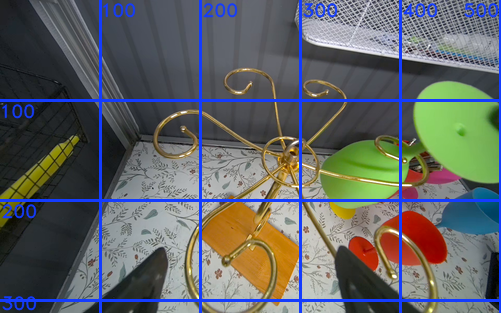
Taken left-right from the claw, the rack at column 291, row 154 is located 4.0 cm right.
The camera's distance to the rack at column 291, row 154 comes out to 16.7 cm.
